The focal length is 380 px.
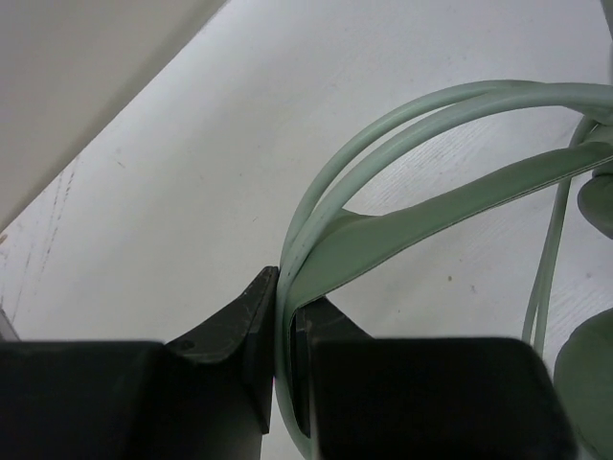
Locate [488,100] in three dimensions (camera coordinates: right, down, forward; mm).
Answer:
(53, -40, 110)

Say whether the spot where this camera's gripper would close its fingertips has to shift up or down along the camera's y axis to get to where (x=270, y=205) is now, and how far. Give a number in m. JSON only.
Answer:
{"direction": "up", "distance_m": 0.056}

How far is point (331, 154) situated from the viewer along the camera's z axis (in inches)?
19.14

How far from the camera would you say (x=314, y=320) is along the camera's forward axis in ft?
0.300

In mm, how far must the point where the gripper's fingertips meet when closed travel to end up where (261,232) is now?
352

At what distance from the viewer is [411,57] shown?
18.83 inches

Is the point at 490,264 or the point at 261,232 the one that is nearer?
the point at 490,264

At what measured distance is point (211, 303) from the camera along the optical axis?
0.501m

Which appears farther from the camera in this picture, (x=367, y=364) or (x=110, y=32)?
(x=110, y=32)

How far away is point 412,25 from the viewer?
48.2cm

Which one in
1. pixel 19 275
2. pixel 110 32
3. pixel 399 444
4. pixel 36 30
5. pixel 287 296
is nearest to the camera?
pixel 399 444

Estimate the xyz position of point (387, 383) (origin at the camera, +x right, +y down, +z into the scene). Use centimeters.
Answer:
(0.7, 1.3, 3.3)

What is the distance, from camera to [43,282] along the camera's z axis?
21.99 inches

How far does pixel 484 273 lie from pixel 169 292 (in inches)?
16.02

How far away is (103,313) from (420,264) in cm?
44.3

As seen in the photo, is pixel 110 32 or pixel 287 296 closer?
pixel 287 296

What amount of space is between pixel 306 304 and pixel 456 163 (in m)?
0.408

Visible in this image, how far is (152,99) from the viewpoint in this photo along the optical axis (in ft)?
1.812

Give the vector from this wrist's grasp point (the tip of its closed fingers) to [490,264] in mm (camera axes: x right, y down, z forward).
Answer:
(218, 18, 286)

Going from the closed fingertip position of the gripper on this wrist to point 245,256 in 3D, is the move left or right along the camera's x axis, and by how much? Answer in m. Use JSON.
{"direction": "left", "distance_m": 0.078}

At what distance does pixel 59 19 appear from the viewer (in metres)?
0.424

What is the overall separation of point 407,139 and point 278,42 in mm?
468

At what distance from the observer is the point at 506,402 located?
0.032 meters

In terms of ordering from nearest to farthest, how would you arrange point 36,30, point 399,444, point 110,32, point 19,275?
1. point 399,444
2. point 36,30
3. point 110,32
4. point 19,275

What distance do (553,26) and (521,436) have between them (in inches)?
22.32

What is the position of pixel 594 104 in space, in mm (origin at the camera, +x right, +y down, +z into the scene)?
(83, -38, 108)

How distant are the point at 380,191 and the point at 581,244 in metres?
0.233
